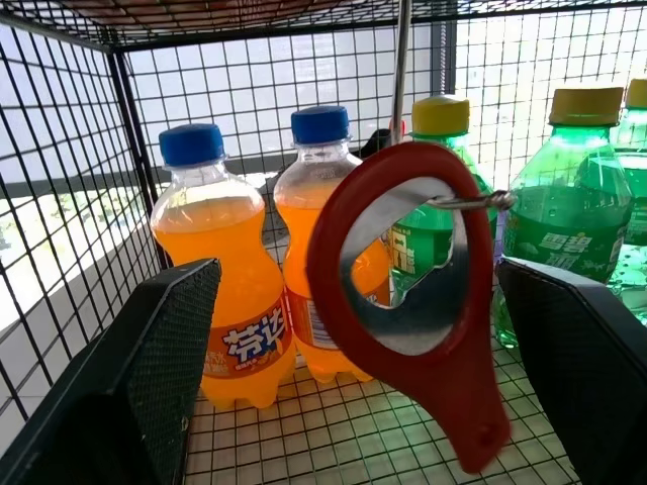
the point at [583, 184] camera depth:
8.4 inches.
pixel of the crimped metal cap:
Not visible.
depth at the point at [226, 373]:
9.2 inches.
